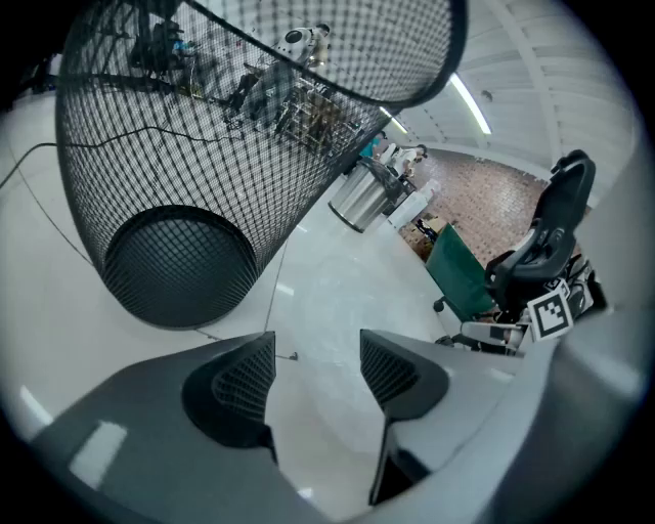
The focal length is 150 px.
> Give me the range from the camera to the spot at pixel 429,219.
The spot at pixel 429,219 sits 241.8 centimeters from the camera.
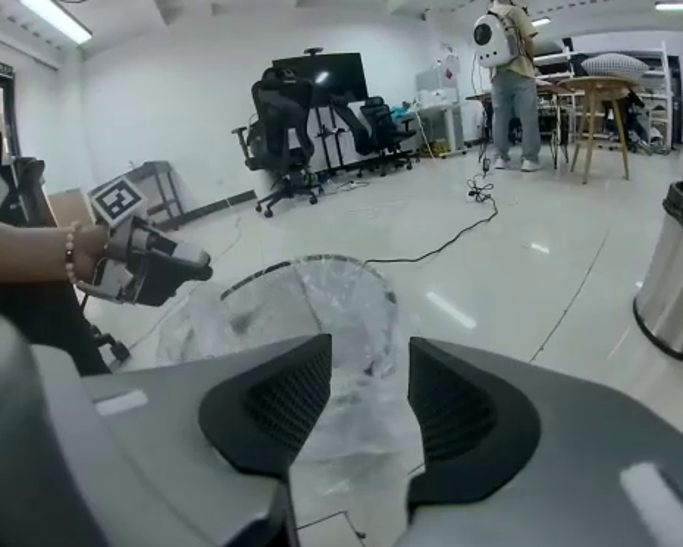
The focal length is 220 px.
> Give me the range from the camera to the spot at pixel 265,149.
The spot at pixel 265,149 sits 153.9 centimeters from the camera.
